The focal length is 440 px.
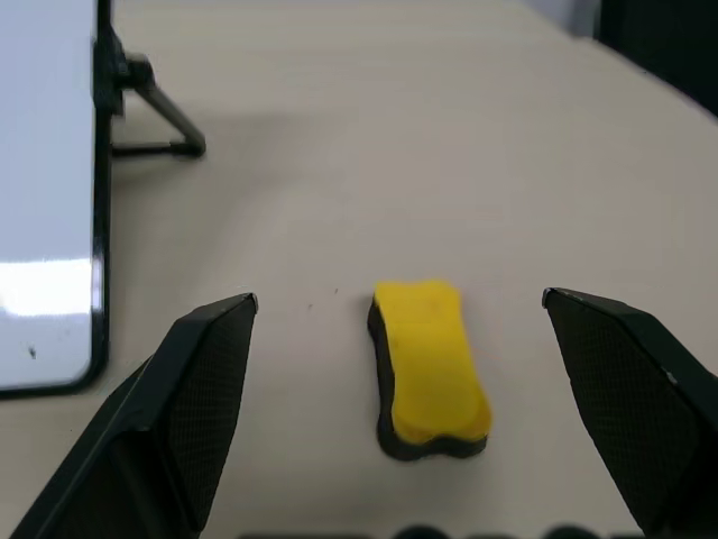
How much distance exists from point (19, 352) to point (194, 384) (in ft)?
0.39

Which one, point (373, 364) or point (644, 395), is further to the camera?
point (373, 364)

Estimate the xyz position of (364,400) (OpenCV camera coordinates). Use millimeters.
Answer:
(4, 46, 154)

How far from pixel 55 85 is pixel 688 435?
0.710 ft

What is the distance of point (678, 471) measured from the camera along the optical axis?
63 millimetres

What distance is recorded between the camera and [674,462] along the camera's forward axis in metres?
0.06

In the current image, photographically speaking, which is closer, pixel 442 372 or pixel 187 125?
pixel 442 372

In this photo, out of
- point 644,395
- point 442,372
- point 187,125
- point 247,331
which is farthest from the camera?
point 187,125

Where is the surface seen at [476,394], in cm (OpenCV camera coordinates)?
(3.7, 3.8, 13.5)

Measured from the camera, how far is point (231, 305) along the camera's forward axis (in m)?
0.09

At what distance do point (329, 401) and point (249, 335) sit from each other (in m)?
0.06

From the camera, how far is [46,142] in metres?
0.17

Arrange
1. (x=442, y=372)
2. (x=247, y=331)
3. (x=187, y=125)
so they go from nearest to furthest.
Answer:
(x=247, y=331), (x=442, y=372), (x=187, y=125)

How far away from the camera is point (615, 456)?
0.08 meters

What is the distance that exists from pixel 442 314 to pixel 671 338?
0.287 feet

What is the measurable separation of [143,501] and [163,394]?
1.5cm

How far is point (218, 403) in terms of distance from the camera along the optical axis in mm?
78

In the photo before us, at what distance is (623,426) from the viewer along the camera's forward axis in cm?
7.4

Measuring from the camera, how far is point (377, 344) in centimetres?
16.1

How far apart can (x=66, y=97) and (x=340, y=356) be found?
14.5 centimetres

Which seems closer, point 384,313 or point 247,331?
point 247,331

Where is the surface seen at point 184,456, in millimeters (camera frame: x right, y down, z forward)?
(-25, 28, 65)

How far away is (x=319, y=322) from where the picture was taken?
175mm
